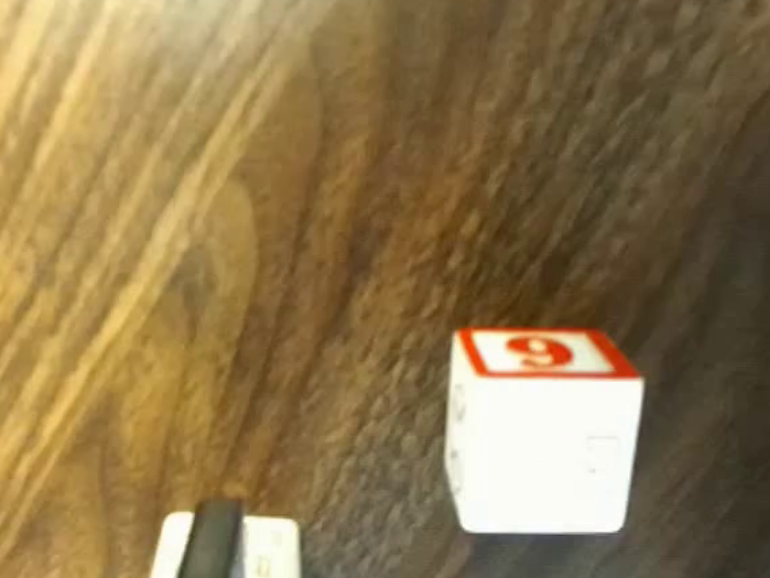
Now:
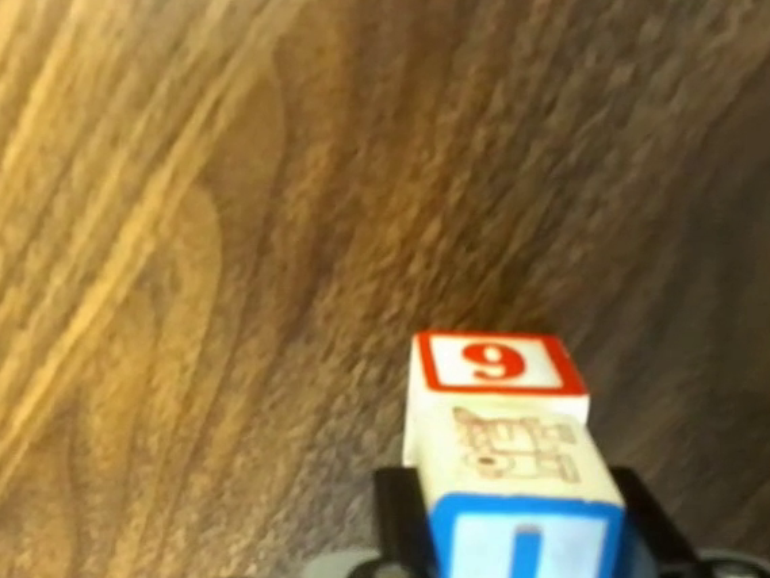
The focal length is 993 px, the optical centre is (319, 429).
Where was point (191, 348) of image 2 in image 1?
[226, 350]
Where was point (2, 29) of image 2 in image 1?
[36, 25]
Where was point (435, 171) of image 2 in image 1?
[473, 161]
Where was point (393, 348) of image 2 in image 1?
[432, 346]
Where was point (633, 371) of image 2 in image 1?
[679, 367]
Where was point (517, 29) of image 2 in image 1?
[554, 15]
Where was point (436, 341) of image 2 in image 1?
[478, 336]
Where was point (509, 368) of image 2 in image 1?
[556, 357]
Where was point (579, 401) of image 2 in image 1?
[633, 384]
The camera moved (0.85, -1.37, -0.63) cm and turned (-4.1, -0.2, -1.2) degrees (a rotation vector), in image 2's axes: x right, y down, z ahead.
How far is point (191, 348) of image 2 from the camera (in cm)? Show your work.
Same point in image 1: (226, 350)
Lens distortion: small
Corrected for the turn = (226, 350) rotated by (4.1, 0.2, 1.2) degrees = (231, 276)
Shift in y = 276 - 348 = -72 px
Pixels from centre = 276 - 429 = -153 px
Depth = (focal length * move down - pixels from centre * move ahead) / shift = (993 * (-1.37) - (-153) * (-0.63)) / (-72) = (-1360.41 - 96.39) / (-72) = -1456.8 / (-72) = 20.2 cm
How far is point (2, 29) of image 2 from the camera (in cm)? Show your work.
Same point in image 1: (36, 25)
Lens distortion: small
Corrected for the turn = (36, 25) rotated by (4.1, 0.2, 1.2) degrees = (40, -66)
Shift in y = -66 - 29 = -95 px
Pixels from centre = -66 - 429 = -495 px
Depth = (focal length * move down - pixels from centre * move ahead) / shift = (993 * (-1.37) - (-495) * (-0.63)) / (-95) = (-1360.41 - 311.85) / (-95) = -1672.26 / (-95) = 17.6 cm
